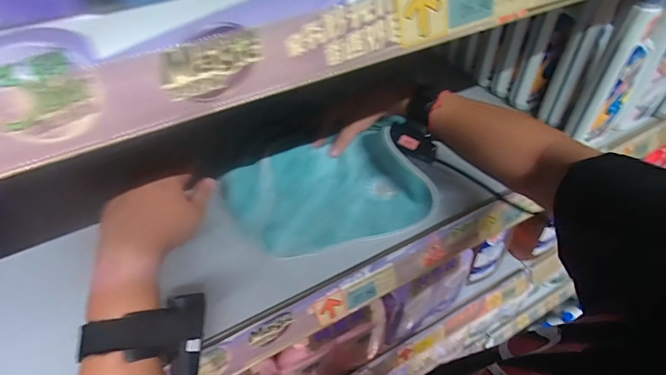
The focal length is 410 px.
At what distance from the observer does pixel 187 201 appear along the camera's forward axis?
393mm

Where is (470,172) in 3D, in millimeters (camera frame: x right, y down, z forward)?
(172, -18, 515)

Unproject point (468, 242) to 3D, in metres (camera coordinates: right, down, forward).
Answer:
(0.183, 0.075, 0.554)

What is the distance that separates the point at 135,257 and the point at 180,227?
0.051 meters

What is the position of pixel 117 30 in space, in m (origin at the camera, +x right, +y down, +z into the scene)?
(-0.101, -0.073, 0.192)

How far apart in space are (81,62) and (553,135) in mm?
420

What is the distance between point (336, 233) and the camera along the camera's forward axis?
20.89 inches

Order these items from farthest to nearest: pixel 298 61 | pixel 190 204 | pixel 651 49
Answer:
pixel 651 49, pixel 190 204, pixel 298 61

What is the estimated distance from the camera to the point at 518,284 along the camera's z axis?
853mm

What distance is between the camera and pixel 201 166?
1.974ft

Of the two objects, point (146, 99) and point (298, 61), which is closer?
point (146, 99)

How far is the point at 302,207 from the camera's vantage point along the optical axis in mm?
542

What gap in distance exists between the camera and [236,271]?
1.591 feet

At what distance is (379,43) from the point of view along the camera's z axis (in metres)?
0.263

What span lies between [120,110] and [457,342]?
102.7 centimetres

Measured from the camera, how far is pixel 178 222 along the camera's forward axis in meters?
0.369

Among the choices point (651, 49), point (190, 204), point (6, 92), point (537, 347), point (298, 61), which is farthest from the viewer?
point (651, 49)

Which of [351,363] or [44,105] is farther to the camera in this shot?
[351,363]

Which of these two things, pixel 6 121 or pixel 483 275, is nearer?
pixel 6 121

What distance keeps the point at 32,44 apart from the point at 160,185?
0.694ft

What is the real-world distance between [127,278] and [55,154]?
150 millimetres

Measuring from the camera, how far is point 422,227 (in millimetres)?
522

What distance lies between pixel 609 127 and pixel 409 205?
1.169 ft
